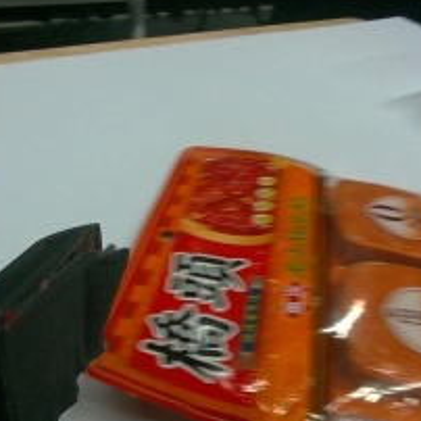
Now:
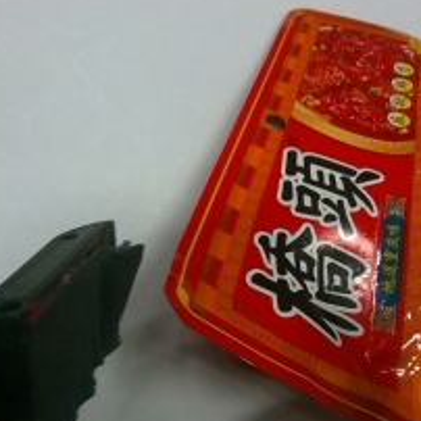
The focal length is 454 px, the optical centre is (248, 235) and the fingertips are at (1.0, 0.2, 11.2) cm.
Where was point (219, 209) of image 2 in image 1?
[123, 303]
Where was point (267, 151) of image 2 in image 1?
[161, 257]
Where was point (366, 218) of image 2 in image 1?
[235, 293]
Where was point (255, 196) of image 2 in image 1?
[150, 290]
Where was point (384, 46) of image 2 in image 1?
[253, 166]
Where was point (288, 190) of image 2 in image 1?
[178, 282]
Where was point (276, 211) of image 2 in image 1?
[165, 298]
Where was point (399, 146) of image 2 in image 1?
[261, 238]
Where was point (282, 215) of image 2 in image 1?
[170, 300]
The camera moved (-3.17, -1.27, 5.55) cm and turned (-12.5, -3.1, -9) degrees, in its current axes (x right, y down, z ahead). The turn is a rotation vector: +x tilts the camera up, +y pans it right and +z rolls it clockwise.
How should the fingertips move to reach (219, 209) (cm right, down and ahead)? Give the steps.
Match in image 1: (123, 303)
Lens distortion: small
Corrected for the turn = (123, 303) rotated by (12.5, 3.1, 9) degrees = (148, 185)
Parallax in x = 148 - 219 = -71 px
Pixels from centre = 148 - 248 = -100 px
Depth = (focal length * move right - pixels from centre * move ahead) / parallax = (454 * (-3.17) - (-100) * 5.55) / (-71) = (-1439.18 - (-555)) / (-71) = -884.18 / (-71) = 12.5 cm
Right of the camera = (x - centre x) * depth / focal length = (219 - 248) * 12.5 / 454 = -0.8 cm
Down from the camera = (y - centre y) * depth / focal length = (209 - 235) * 12.5 / 454 = -0.7 cm
From the fingertips = (right, down, depth) - fingertips = (-0.8, -0.7, 12.5) - (1.0, 0.2, 11.2) = (-1.8, -0.9, 1.3) cm
Would the fingertips close on that exact spot? no
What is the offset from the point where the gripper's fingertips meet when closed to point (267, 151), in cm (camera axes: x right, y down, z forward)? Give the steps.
Match in image 1: (161, 257)
Lens distortion: small
Corrected for the turn = (161, 257) rotated by (12.5, 3.1, 9) degrees = (190, 146)
Parallax in x = 190 - 267 = -77 px
Pixels from centre = 190 - 248 = -58 px
Depth = (focal length * move right - pixels from centre * move ahead) / parallax = (454 * (-3.17) - (-58) * 5.55) / (-77) = (-1439.18 - (-321.9)) / (-77) = -1117.28 / (-77) = 14.5 cm
Right of the camera = (x - centre x) * depth / focal length = (267 - 248) * 14.5 / 454 = 0.6 cm
Down from the camera = (y - centre y) * depth / focal length = (151 - 235) * 14.5 / 454 = -2.7 cm
From the fingertips = (right, down, depth) - fingertips = (0.6, -2.7, 14.5) - (1.0, 0.2, 11.2) = (-0.4, -2.9, 3.3) cm
Would the fingertips close on that exact spot? no
